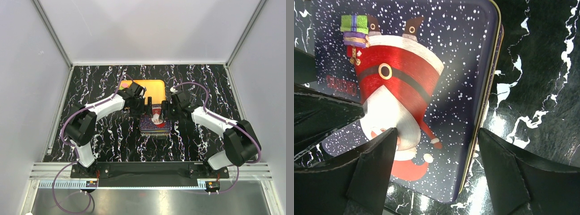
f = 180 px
Camera distance of the spot at (489, 128)? No need to be exact.
Answer:
20 centimeters
Quick one: depth of the lid at pixel (406, 71)? No need to be exact.
Answer:
13 centimeters
Say the depth of the spot at (384, 38). No need to be exact.
Answer:
13 centimeters
